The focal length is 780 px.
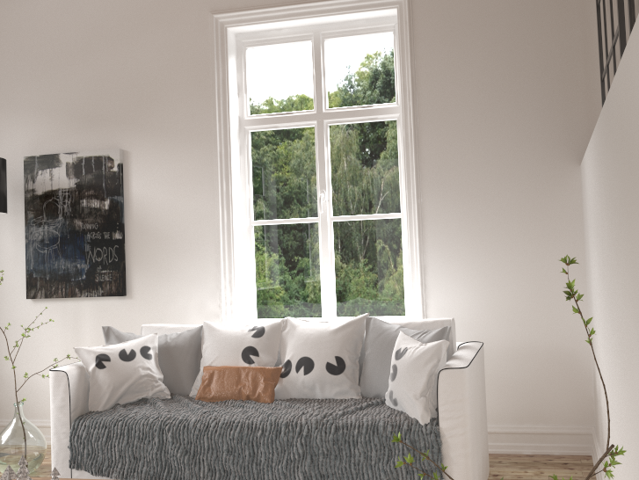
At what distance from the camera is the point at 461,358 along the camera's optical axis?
11.1 feet

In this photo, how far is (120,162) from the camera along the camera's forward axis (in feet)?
16.0

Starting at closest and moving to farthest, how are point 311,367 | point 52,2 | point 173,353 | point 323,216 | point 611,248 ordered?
point 611,248
point 311,367
point 173,353
point 323,216
point 52,2

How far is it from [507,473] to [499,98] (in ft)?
6.48

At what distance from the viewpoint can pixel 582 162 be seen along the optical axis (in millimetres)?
3850

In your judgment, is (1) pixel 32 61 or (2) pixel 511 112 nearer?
(2) pixel 511 112

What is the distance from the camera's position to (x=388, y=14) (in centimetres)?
455

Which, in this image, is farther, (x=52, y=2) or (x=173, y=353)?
(x=52, y=2)

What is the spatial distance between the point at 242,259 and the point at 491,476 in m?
1.96

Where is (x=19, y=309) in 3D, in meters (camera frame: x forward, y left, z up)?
(5.11, 1.91, -0.44)

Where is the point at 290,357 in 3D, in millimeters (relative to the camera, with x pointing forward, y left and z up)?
(3792, 138, -564)

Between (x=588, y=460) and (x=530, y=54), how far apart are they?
7.12 ft

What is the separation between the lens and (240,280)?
479cm

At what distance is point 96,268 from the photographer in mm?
4910

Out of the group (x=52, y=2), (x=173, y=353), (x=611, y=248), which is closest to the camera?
(x=611, y=248)

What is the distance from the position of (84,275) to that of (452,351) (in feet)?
7.92

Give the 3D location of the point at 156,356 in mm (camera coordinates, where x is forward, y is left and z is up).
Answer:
(3975, 811, -581)

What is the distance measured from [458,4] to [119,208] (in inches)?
93.2

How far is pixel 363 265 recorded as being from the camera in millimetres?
4670

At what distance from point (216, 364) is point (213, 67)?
185 cm

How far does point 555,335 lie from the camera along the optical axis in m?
4.15

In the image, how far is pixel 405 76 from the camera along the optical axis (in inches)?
174

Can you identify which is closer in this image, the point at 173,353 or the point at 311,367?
the point at 311,367
